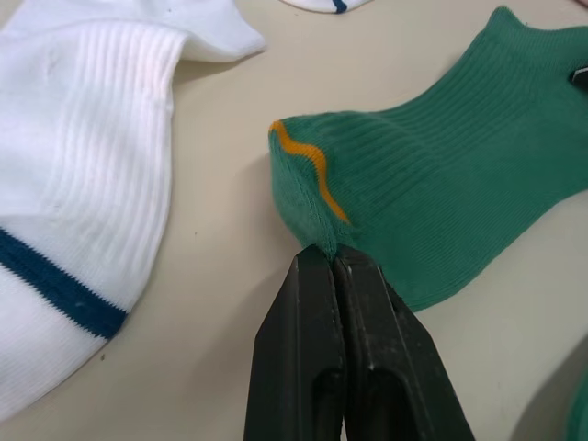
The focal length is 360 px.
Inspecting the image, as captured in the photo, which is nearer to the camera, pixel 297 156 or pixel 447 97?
pixel 297 156

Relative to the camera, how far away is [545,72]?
16.8 centimetres

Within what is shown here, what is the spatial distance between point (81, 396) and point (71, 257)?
4.0 centimetres

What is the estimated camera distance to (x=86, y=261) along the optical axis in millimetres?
107

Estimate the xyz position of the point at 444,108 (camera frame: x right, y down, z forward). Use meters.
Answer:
(0.068, -0.050, 0.163)

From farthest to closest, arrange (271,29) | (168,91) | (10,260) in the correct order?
(271,29) > (168,91) > (10,260)

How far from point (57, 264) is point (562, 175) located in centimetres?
20.3

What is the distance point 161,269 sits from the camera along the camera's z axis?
12.3 cm

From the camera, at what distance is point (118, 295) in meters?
0.109

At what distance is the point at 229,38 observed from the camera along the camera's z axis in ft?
0.565

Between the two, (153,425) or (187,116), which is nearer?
(153,425)

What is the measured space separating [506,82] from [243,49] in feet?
0.405

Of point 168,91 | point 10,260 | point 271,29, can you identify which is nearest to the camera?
point 10,260

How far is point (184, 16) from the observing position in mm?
169

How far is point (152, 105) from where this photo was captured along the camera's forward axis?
136 millimetres

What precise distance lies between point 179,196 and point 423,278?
3.54 inches

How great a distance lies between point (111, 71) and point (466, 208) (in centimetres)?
14.3

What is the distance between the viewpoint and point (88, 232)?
110 mm

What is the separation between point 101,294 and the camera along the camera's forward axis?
10.5 centimetres

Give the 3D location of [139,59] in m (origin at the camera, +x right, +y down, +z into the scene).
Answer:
(-0.058, -0.060, 0.134)

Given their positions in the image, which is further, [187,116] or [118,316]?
[187,116]

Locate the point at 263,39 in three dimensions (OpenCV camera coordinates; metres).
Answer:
(-0.016, -0.090, 0.181)

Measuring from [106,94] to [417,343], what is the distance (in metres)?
0.132
